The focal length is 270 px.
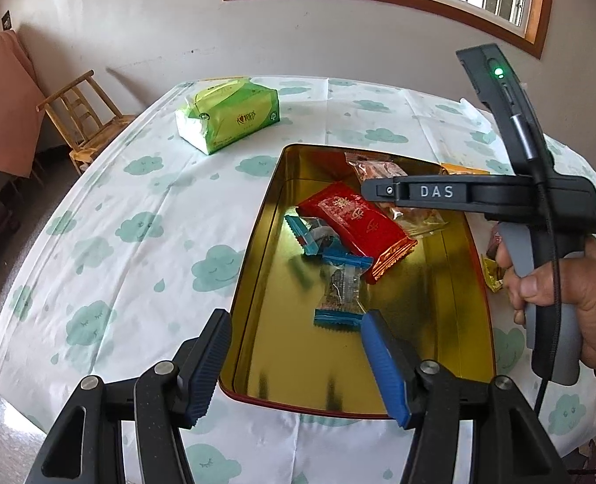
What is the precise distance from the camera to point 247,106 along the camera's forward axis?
0.34 metres

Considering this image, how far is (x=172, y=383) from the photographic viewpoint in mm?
68

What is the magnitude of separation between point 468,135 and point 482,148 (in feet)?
0.14

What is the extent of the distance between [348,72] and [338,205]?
1.10m

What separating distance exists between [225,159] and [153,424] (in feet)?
1.08

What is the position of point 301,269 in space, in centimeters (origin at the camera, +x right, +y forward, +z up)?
(0.3, 23.3, -2.4)

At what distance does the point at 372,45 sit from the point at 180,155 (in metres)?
1.07

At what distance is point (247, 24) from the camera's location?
2.977 feet

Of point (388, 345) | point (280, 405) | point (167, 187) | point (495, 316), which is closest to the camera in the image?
point (388, 345)

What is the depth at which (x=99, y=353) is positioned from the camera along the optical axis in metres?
0.18

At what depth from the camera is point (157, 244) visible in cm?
24.9

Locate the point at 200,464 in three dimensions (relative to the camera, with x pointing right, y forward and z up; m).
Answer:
(-0.068, 0.132, -0.155)

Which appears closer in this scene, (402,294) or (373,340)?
(373,340)

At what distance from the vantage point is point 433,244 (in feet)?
0.81

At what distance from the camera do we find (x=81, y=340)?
18.0 centimetres

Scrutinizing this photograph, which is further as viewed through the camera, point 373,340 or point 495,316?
point 495,316

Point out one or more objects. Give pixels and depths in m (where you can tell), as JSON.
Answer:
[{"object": "gold tin tray", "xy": [250, 255], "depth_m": 0.186}, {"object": "green tissue pack", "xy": [232, 114], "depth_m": 0.331}, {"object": "peanut packet", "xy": [377, 171]}, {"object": "red packet", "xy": [354, 228], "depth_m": 0.240}, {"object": "wooden chair", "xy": [82, 119], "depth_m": 1.011}]

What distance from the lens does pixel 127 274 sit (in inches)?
8.94
